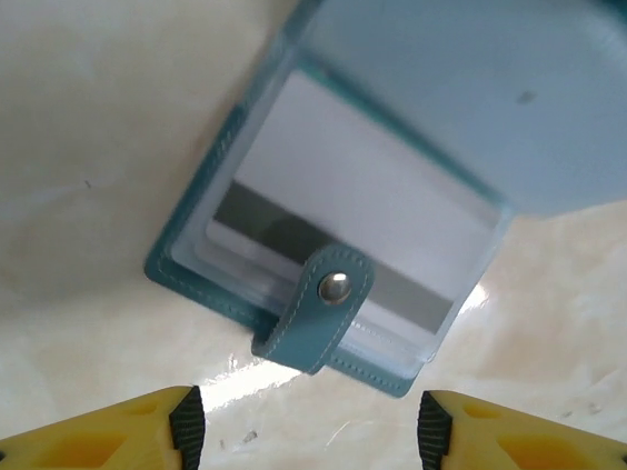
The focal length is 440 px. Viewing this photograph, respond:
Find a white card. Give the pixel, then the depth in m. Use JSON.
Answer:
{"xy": [349, 202], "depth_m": 0.138}

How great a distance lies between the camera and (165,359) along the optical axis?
0.140m

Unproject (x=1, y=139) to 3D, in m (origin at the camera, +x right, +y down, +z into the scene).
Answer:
(-0.086, -0.026, 0.119)

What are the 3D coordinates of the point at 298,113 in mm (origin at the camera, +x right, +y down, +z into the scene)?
(-4, -36, 130)

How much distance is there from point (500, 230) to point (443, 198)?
2.9cm

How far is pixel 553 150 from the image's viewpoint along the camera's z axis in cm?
12.0

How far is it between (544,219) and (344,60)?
10.2 cm

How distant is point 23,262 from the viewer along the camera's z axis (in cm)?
12.5

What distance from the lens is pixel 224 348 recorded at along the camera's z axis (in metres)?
0.144

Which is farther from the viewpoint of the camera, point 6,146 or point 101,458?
point 6,146

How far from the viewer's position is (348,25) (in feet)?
0.368

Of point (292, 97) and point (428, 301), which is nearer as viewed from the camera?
point (292, 97)

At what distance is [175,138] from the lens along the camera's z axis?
0.427ft

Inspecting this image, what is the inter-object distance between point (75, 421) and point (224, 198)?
72 millimetres

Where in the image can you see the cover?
[483,80]

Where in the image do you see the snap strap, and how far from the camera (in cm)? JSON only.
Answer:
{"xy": [321, 302], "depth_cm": 12.4}

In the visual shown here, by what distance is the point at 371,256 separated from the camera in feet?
0.467

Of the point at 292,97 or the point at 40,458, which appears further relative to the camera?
the point at 292,97

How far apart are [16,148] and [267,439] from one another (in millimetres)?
122

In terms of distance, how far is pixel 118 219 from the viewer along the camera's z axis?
13.0cm
